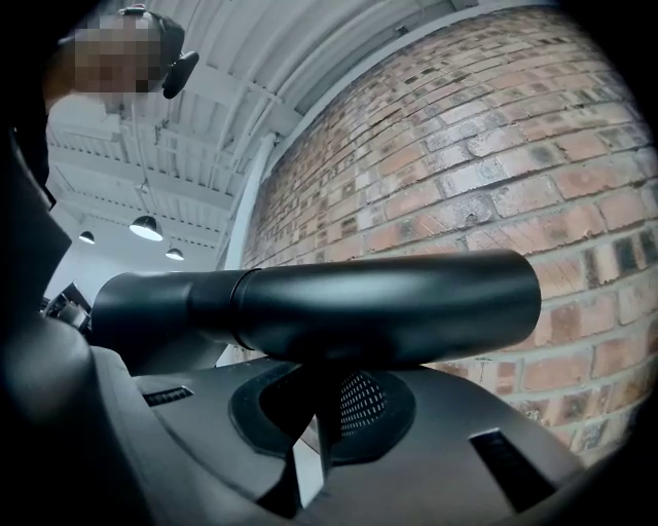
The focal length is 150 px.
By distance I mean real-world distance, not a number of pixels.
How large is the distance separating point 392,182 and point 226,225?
10.572 ft

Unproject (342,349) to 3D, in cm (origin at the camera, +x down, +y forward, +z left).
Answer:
(4.6, 7.6, -0.8)

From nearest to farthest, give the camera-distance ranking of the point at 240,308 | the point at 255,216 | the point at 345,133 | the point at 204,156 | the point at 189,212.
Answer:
the point at 240,308 → the point at 345,133 → the point at 255,216 → the point at 204,156 → the point at 189,212

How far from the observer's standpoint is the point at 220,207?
243.6cm

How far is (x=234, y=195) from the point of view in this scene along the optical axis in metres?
2.585

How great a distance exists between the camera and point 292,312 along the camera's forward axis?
80mm

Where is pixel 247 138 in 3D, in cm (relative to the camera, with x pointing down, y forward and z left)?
(-120.3, 115.2, 78.0)

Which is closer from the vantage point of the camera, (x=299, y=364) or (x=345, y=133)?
(x=299, y=364)

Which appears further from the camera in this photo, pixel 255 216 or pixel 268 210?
pixel 255 216

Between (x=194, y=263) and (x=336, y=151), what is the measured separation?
18.433ft

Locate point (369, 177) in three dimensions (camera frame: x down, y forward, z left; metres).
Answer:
(-0.235, 0.385, -0.112)

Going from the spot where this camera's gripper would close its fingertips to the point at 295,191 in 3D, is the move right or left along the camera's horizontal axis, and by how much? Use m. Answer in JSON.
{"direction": "left", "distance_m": 0.161}

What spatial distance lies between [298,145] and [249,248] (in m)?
0.898

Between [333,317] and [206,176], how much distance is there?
10.446ft

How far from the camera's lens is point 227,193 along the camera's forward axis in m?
2.507

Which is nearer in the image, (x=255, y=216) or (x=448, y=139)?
(x=448, y=139)

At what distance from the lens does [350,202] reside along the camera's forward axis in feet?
1.383

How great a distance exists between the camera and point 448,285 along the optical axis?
0.211 ft

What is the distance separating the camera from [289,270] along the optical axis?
95 millimetres

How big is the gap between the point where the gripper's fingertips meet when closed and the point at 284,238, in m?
0.654

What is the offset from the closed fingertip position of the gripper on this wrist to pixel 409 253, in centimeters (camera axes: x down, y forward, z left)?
(-7.2, 16.6, -16.0)

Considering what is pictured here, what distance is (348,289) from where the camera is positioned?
0.077 meters

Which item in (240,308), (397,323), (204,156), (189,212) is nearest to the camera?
(397,323)

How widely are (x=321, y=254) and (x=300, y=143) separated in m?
0.926

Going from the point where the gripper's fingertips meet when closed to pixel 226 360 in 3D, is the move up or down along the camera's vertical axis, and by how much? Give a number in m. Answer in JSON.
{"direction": "down", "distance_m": 0.461}

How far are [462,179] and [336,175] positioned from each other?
39.4cm

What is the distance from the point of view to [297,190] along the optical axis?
723mm
